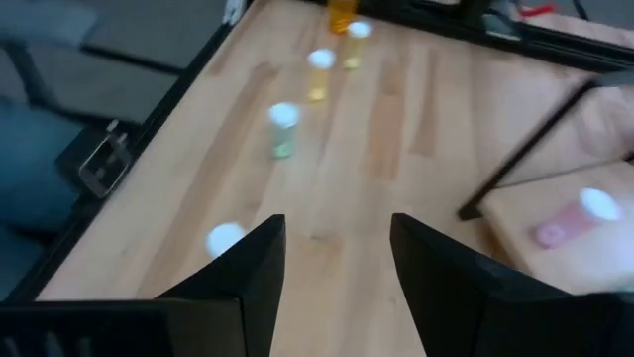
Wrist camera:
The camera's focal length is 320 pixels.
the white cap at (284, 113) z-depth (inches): 12
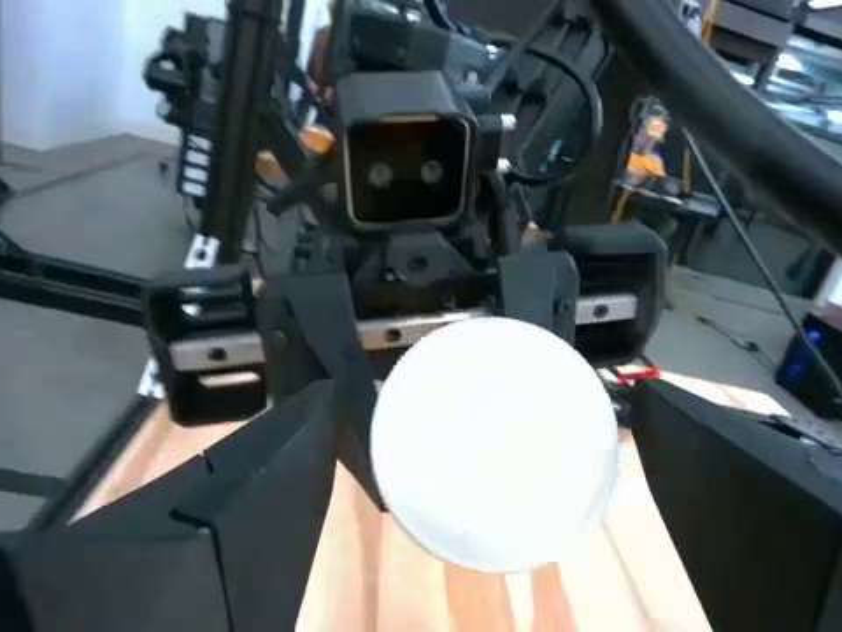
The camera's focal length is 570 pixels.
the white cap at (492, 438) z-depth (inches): 4
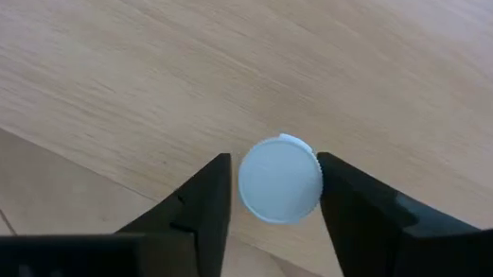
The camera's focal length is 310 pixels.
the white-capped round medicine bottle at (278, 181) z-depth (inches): 4
